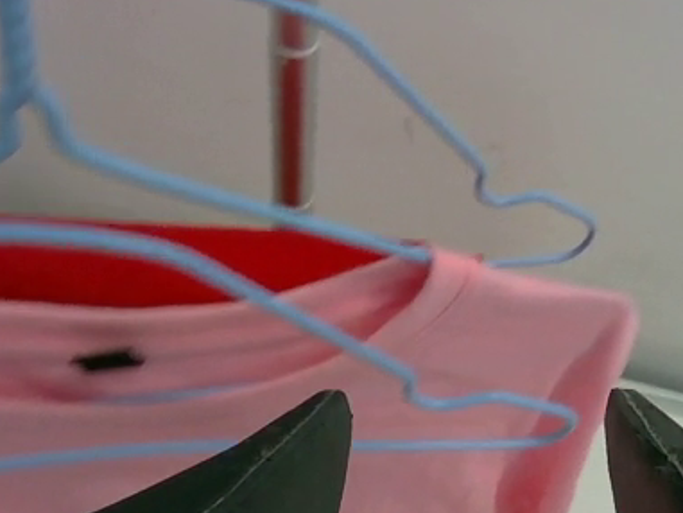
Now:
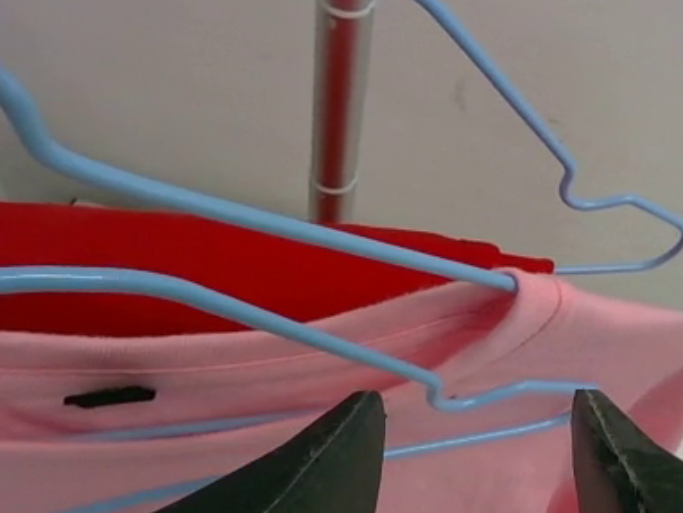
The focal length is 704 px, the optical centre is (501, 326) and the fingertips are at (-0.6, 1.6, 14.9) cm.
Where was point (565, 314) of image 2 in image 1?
[474, 285]
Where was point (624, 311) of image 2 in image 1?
[526, 284]
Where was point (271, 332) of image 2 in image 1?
[253, 303]
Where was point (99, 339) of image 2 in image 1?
[105, 309]
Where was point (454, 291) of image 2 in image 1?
[386, 267]
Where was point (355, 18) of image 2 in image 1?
[303, 57]
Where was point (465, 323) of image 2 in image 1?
[394, 296]
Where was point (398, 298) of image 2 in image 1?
[344, 274]
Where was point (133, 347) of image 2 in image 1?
[132, 313]
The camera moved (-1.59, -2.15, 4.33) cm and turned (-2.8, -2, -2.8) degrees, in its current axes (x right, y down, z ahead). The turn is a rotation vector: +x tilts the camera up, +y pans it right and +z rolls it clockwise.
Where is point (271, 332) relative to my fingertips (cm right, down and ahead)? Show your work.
Same point in image 1: (253, 303)
Lens distortion: small
With the camera's turn undone = (253, 303) rotated by (2.8, 2, 2.8) degrees = (282, 258)
Disparity in y = 258 - 332 = -74 px
Pixels from centre = 258 - 326 = -68 px
Depth = (focal length * move down - pixels from centre * move ahead) / disparity = (704 * (-2.15) - (-68) * 4.33) / (-74) = (-1513.6 - (-294.44)) / (-74) = -1219.16 / (-74) = 16.5 cm
Right of the camera = (x - centre x) * depth / focal length = (271 - 501) * 16.5 / 704 = -5.4 cm
Down from the camera = (y - centre y) * depth / focal length = (332 - 326) * 16.5 / 704 = 0.1 cm
From the fingertips = (right, down, depth) - fingertips = (-5.4, 0.1, 16.5) - (-0.6, 1.6, 14.9) = (-4.8, -1.5, 1.6) cm
Would the fingertips close on that exact spot? no
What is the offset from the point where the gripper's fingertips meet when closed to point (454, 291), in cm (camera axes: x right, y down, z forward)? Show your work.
Same point in image 1: (386, 267)
Lens distortion: small
With the camera's turn undone = (386, 267) rotated by (2.8, 2, 2.8) degrees = (414, 228)
Disparity in y = 228 - 291 = -63 px
Pixels from centre = 228 - 326 = -98 px
Depth = (focal length * move down - pixels from centre * move ahead) / disparity = (704 * (-2.15) - (-98) * 4.33) / (-63) = (-1513.6 - (-424.34)) / (-63) = -1089.26 / (-63) = 17.3 cm
Right of the camera = (x - centre x) * depth / focal length = (454 - 501) * 17.3 / 704 = -1.2 cm
Down from the camera = (y - centre y) * depth / focal length = (291 - 326) * 17.3 / 704 = -0.9 cm
From the fingertips = (right, down, depth) - fingertips = (-1.2, -0.9, 17.3) - (-0.6, 1.6, 14.9) = (-0.6, -2.5, 2.4) cm
Would the fingertips close on that exact spot? no
